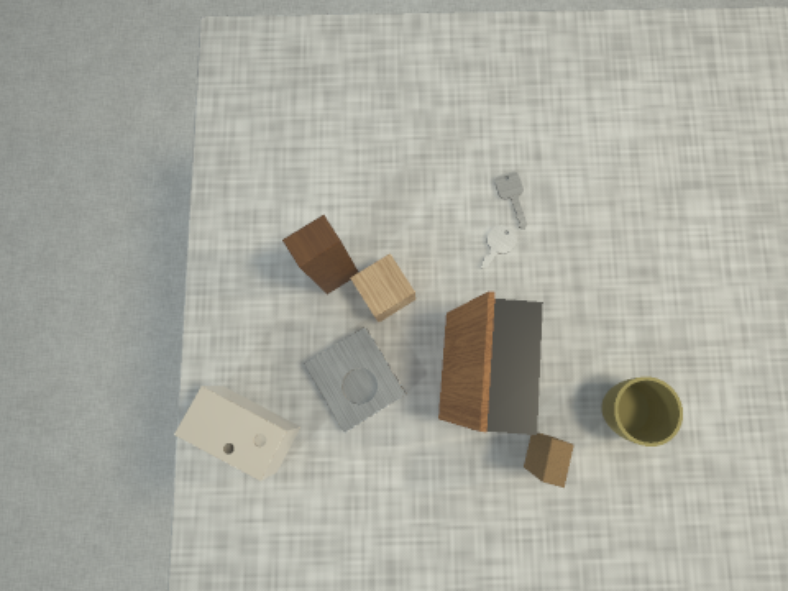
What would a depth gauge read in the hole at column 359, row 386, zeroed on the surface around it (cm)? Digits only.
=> 1
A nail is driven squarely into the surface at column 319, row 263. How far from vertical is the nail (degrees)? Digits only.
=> 89
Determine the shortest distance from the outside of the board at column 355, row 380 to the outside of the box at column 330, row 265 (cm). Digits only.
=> 4
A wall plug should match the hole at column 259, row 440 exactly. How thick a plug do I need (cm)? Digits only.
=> 1
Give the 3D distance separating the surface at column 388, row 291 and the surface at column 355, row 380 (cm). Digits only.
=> 8
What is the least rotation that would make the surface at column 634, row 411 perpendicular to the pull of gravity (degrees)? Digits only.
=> 0
